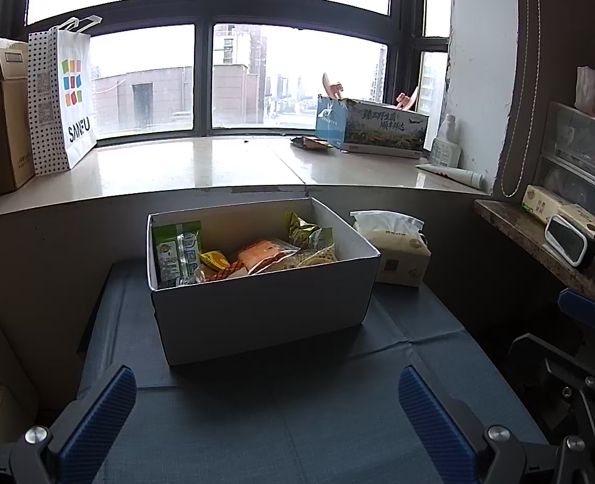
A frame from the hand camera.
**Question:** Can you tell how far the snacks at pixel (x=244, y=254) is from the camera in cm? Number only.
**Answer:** 48.4

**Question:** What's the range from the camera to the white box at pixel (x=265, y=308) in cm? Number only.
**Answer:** 37.0

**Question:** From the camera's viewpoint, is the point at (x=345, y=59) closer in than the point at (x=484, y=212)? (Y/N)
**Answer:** N.

